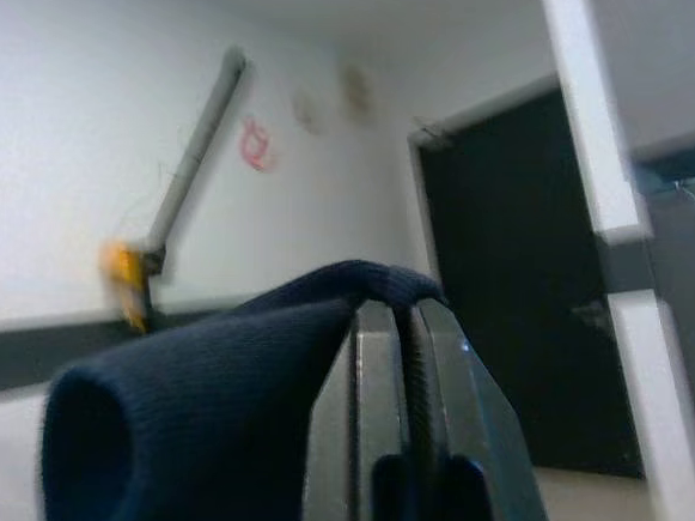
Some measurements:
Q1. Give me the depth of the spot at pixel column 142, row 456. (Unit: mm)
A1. It's 75 mm away.

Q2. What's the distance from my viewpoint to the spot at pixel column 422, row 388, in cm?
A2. That's 7.4 cm.

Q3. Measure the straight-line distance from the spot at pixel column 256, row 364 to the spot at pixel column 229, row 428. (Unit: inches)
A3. Around 0.5 in, point to point.

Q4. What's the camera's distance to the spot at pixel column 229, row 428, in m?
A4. The spot at pixel column 229, row 428 sits about 0.081 m away.

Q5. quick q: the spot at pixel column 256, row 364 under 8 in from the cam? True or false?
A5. True.

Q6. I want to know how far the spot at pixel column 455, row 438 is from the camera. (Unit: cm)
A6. It's 6.6 cm away.

